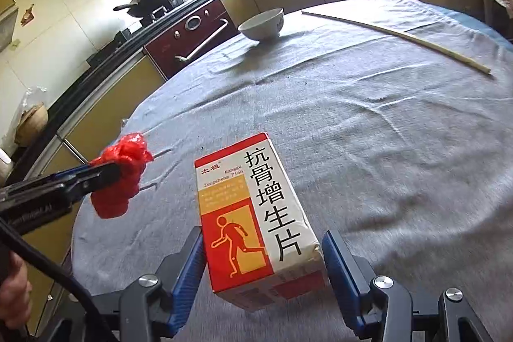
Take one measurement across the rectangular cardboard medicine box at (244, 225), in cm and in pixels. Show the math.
Physical span ≈ 4.6 cm
Edges: (203, 239), (302, 206)
Apparent span = √((302 - 203)² + (239 - 206)²) = 104 px
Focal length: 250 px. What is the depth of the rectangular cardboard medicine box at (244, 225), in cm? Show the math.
Depth = focal length × physical span / apparent span = 250 × 4.6 / 104 = 11.1 cm
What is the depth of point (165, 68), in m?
0.834
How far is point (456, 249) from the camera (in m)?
0.129
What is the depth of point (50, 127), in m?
0.491
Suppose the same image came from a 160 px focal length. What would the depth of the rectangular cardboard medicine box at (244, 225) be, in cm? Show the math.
Depth = focal length × physical span / apparent span = 160 × 4.6 / 104 = 7.1 cm
